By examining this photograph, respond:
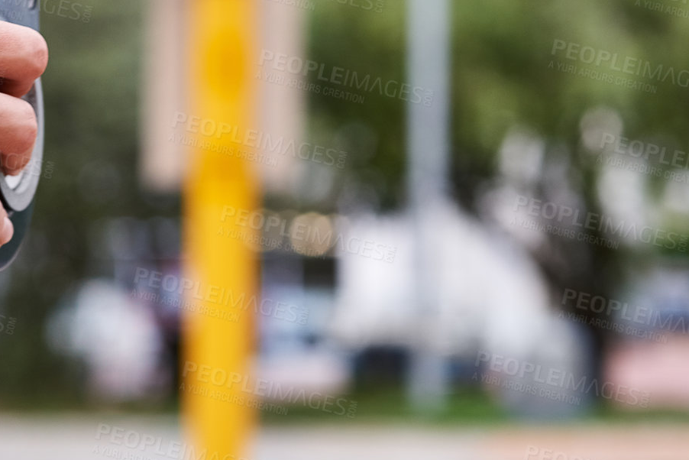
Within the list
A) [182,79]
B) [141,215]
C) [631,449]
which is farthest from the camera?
[141,215]

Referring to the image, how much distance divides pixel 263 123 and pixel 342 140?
14264 mm

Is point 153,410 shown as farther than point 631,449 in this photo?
Yes

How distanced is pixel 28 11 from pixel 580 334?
59.2 feet

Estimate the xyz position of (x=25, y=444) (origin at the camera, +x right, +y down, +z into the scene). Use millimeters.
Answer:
(-3247, 2183, 13980)

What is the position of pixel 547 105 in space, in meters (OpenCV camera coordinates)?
(2.52, -1.55, 17.27)

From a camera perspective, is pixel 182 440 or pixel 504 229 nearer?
pixel 182 440

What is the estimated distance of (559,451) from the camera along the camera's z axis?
13708mm

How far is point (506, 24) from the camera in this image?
17.3 meters

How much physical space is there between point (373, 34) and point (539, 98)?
2.26 meters

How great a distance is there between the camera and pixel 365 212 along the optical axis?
65.3 feet

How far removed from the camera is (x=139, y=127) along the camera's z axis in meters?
16.0

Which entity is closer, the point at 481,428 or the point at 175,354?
the point at 481,428

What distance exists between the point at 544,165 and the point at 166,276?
718 centimetres

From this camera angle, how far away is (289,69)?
4.33 metres

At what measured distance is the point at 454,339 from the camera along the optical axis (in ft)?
77.3

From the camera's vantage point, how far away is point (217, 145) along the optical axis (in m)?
3.99

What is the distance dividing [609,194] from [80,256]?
7230 mm

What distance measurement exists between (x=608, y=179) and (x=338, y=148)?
364cm

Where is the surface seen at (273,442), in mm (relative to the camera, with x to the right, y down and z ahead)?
(-755, 2224, 14581)

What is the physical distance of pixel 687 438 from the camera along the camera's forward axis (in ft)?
49.0

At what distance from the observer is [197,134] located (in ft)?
13.1

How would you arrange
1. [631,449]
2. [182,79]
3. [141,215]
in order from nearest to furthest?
1. [182,79]
2. [631,449]
3. [141,215]
